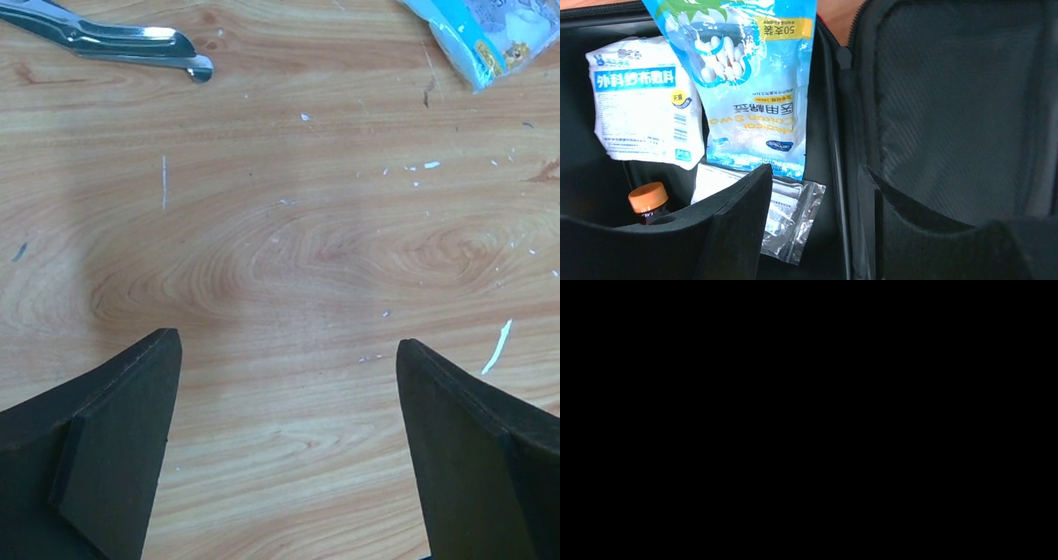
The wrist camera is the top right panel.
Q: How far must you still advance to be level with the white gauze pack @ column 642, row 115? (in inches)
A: 3.1 in more.
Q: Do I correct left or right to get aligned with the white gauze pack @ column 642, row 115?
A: Left!
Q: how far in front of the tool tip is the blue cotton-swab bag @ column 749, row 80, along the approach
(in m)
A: It's 0.065 m.
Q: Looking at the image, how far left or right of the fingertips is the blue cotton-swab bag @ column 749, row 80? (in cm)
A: Best guess: 4.5 cm to the left.
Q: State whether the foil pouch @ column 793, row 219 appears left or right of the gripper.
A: Going by the photo, left.
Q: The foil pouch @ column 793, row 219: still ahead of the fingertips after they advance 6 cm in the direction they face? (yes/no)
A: No.
